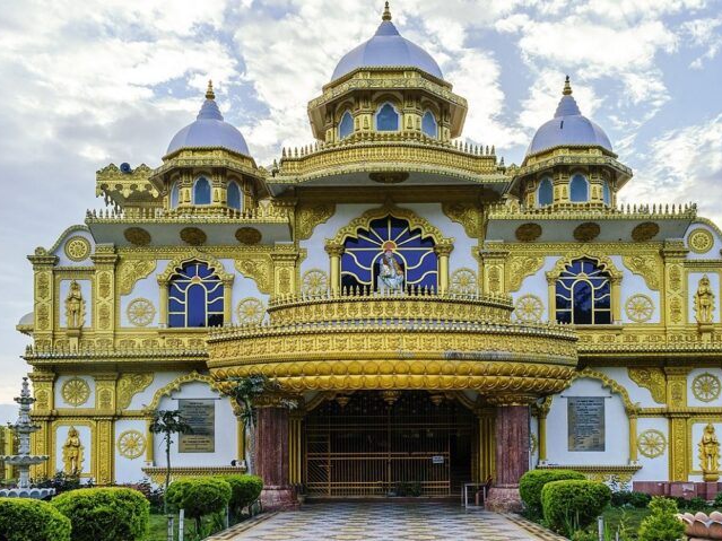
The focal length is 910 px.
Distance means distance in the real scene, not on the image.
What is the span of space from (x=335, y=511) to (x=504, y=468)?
423 cm

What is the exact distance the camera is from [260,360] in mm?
21222

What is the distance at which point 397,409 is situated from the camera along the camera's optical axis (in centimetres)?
2545

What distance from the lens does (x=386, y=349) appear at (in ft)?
66.1

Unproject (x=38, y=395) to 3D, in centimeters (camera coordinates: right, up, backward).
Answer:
(-909, -354, -2602)

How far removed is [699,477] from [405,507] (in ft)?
28.7

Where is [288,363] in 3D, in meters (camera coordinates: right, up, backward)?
(-1.64, -2.10, -20.77)

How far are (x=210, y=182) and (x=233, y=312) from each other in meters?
4.36

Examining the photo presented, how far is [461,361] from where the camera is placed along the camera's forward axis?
20.3 m

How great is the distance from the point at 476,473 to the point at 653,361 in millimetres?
6010

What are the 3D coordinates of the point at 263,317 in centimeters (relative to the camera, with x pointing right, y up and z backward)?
(-278, -136, -2622)

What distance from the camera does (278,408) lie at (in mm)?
22387

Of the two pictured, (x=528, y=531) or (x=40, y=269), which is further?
(x=40, y=269)

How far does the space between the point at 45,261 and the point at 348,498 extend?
432 inches

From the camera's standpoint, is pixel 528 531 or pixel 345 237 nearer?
pixel 528 531

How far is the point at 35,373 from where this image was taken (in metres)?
26.0

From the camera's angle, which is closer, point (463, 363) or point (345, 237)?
point (463, 363)

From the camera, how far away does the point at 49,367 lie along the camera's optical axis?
85.0 ft

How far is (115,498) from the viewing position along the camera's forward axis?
13305mm

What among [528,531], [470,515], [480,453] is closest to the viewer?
[528,531]

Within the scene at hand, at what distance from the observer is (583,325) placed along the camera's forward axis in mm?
25956

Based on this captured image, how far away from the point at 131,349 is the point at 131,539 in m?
12.6

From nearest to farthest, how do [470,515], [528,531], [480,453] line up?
[528,531], [470,515], [480,453]
